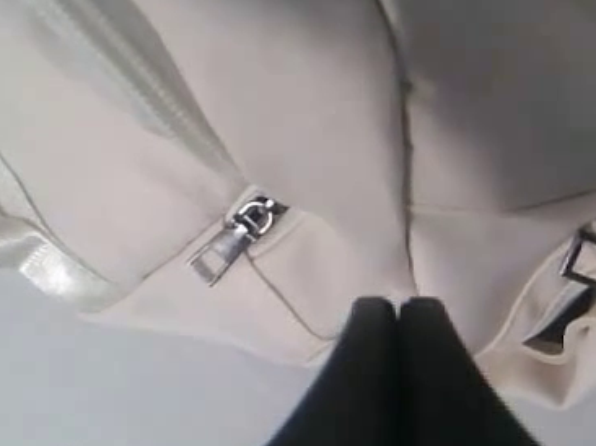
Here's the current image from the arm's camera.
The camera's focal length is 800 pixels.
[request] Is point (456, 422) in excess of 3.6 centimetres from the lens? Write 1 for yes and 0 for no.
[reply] 1
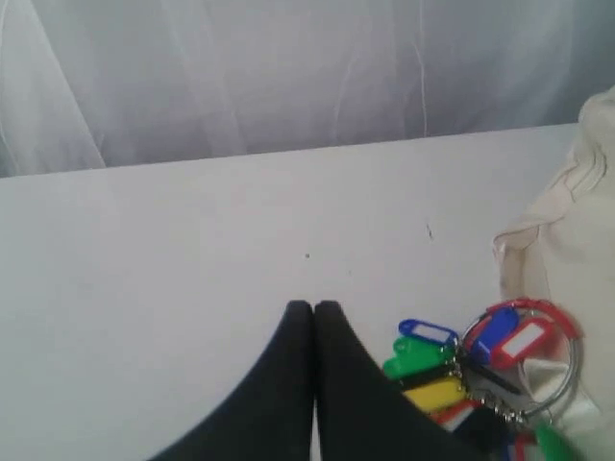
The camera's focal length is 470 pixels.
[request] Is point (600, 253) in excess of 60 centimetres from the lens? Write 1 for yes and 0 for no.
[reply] 0
